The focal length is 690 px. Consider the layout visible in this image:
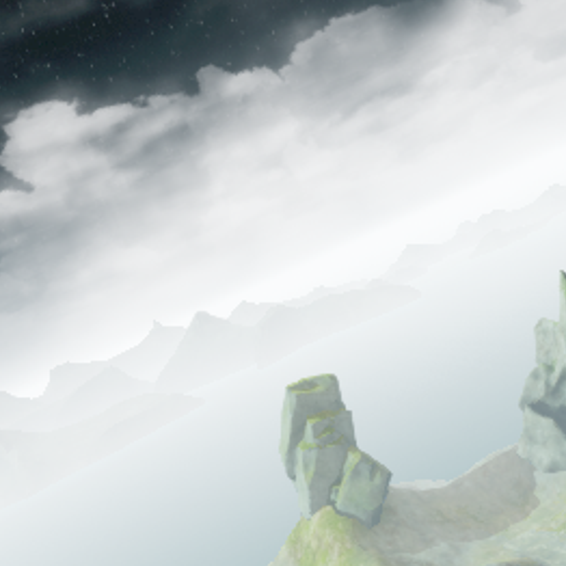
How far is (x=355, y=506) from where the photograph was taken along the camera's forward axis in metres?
79.2

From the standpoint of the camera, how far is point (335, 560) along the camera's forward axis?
75804mm

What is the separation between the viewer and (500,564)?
65600 millimetres

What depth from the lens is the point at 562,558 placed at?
6734 cm

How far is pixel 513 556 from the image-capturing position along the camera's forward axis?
7086cm

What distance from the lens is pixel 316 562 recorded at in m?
77.7

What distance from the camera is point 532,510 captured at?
79.2 m

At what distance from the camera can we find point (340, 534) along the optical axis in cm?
7762
